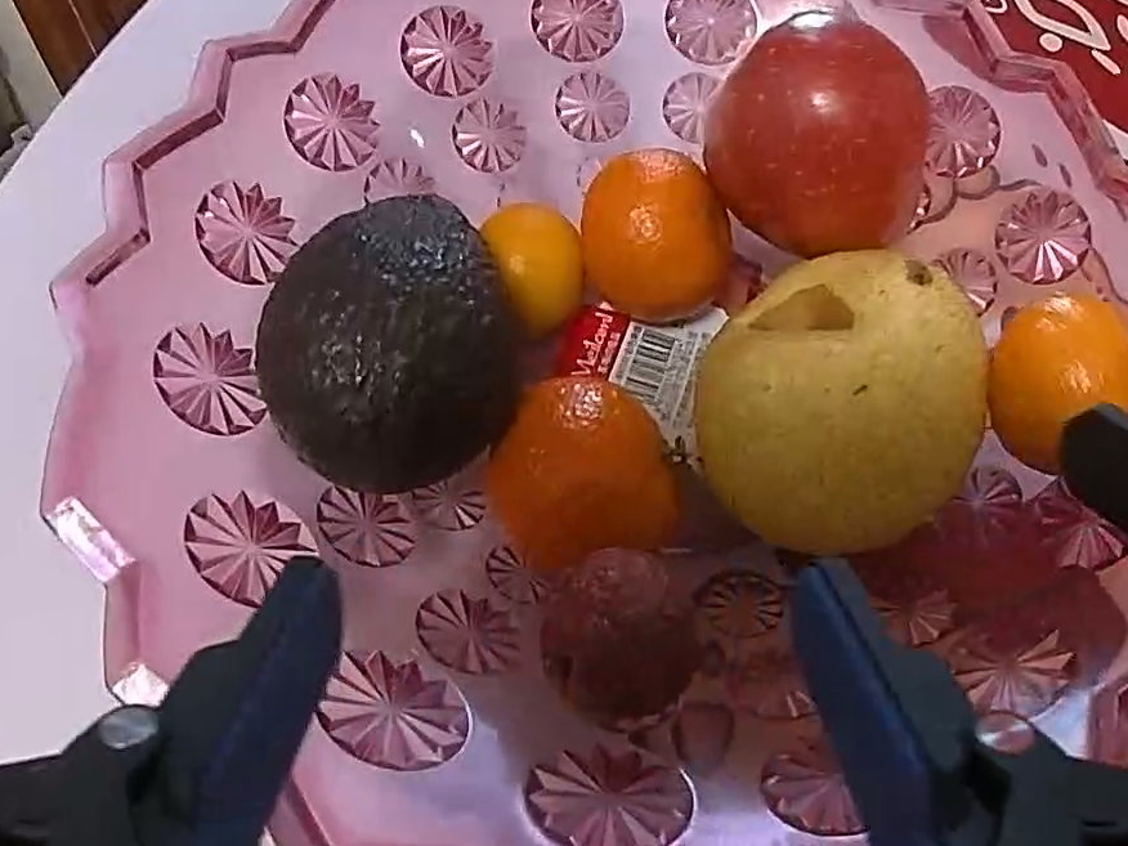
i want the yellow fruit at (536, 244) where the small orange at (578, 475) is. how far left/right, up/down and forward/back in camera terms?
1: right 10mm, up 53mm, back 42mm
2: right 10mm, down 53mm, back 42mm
2: right 10mm, down 53mm, back 42mm
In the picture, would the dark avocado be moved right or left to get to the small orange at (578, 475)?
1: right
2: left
1: right
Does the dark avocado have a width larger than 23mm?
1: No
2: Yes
2: Yes
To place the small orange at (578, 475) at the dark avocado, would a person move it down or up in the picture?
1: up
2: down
1: up
